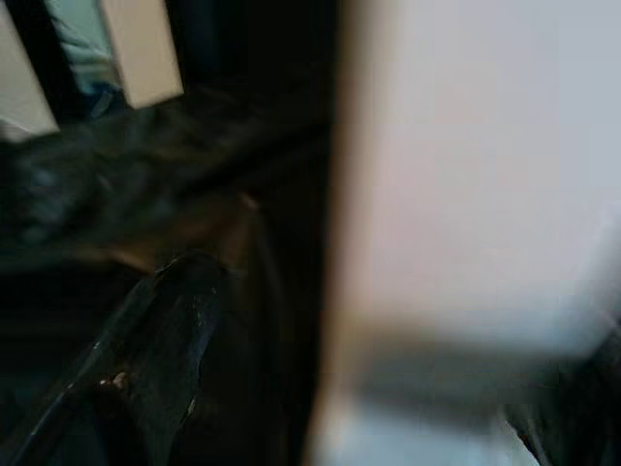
**Question:** Relative to the camera, is the spot at (142, 381) nearer than the spot at (203, 349)?
Options: No | Yes
**Answer:** Yes

**Question:** I'm checking: the spot at (153, 279) further than 0.044 metres from the camera?
Options: No | Yes
**Answer:** Yes

**Question:** Camera-to-spot at (599, 360) range?
Options: 0.07 metres | 0.10 metres
**Answer:** 0.07 metres

**Question:** How far off is the spot at (544, 357) from whoever took this picture?
Options: 0.07 metres | 0.05 metres
**Answer:** 0.07 metres

**Question:** How far back from the lens is the spot at (509, 425)?
Options: 0.08 metres | 0.14 metres
**Answer:** 0.08 metres

